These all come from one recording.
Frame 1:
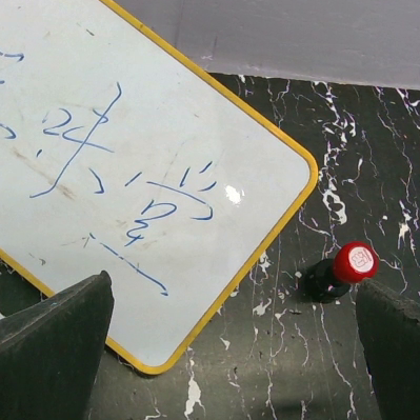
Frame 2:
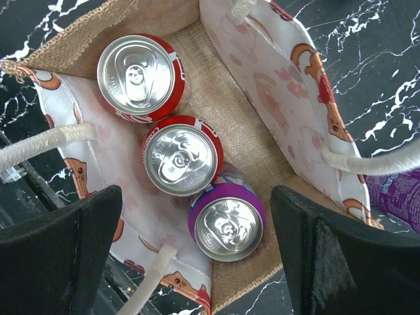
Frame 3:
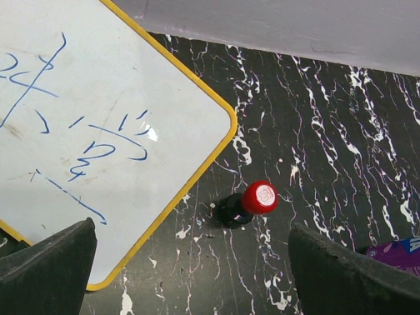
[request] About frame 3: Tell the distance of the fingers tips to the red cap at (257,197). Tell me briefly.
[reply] Around 20.4cm, I'd say.
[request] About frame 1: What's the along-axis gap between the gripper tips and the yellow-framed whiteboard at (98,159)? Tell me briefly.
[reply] About 16.3cm.
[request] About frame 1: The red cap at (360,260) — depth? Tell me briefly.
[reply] Looks like 35.1cm.
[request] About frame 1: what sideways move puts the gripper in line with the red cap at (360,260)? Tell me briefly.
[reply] Looks like 10.6cm right.
